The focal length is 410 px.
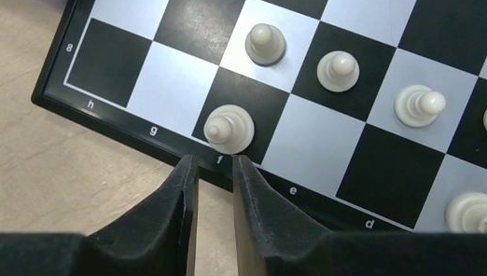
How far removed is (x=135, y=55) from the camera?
0.17 m

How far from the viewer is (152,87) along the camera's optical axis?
17.1 cm

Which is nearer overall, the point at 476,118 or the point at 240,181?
the point at 240,181

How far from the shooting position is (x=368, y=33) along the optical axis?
16.0 centimetres

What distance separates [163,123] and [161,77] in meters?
0.02

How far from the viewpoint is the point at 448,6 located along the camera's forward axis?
157mm

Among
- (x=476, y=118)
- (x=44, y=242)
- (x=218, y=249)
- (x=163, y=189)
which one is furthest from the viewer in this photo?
(x=218, y=249)

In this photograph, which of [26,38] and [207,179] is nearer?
[207,179]

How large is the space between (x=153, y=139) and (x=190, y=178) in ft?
0.19

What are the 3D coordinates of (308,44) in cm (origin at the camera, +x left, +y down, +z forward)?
(-2.6, -3.8, 16.3)

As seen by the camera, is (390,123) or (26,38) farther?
(26,38)

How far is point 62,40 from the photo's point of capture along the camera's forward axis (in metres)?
0.18

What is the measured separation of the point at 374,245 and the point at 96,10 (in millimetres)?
173

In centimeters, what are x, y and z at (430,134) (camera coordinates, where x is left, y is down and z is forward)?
(-7.1, -0.1, 15.8)

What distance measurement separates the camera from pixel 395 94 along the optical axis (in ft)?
0.52

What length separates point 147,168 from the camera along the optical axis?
0.620 feet

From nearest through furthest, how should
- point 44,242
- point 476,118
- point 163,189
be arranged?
point 44,242, point 163,189, point 476,118

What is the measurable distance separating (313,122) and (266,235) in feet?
0.30

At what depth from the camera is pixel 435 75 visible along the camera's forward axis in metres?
0.16

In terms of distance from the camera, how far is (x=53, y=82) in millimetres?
178

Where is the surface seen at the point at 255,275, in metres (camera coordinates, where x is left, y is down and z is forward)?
(-0.002, 0.026, 0.077)

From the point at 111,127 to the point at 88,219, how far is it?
51 mm

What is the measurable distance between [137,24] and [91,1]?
2.5 cm
